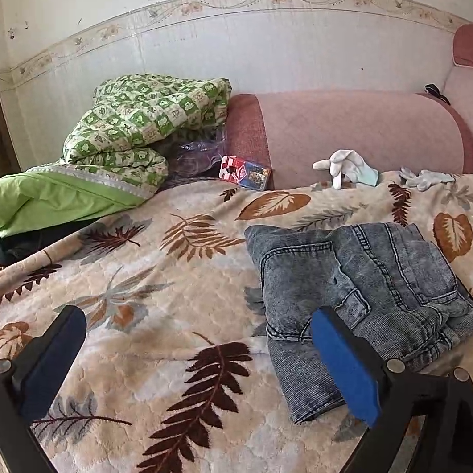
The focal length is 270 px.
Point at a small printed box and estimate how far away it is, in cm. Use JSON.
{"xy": [236, 170], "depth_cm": 62.8}
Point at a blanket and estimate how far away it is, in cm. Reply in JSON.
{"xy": [169, 405], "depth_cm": 21.0}
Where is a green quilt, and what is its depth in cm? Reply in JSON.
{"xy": [107, 170], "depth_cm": 53.8}
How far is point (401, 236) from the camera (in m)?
0.264
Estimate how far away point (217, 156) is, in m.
0.663
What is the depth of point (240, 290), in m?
0.336
